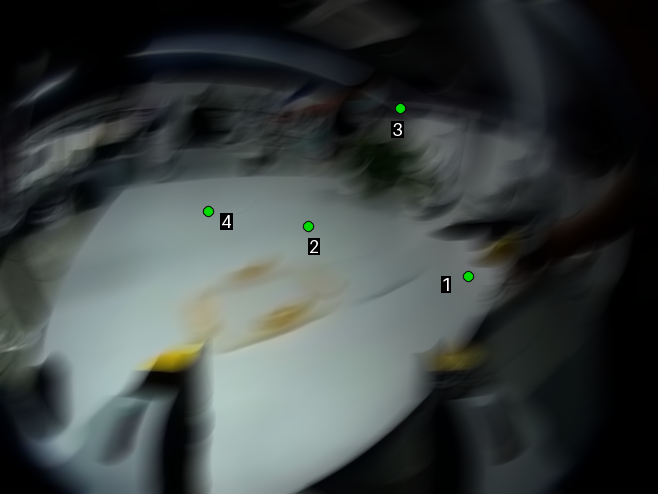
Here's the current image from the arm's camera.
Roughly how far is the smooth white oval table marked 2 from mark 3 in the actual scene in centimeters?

about 720.2 centimetres

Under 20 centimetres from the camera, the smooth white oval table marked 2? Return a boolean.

false

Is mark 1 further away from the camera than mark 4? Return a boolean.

false

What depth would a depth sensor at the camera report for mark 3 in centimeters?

about 561.1 centimetres

